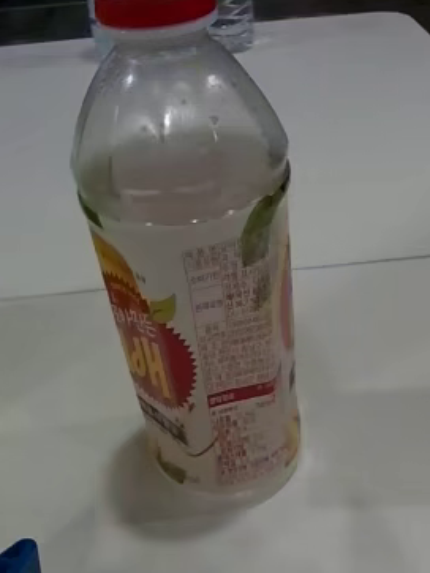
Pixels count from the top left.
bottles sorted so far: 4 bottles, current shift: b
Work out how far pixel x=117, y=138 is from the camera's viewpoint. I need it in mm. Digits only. 182
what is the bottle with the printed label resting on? it's resting on a white table.
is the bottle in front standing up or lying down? standing up
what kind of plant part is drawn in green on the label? leaf
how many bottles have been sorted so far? 4 bottles have been sorted so far.
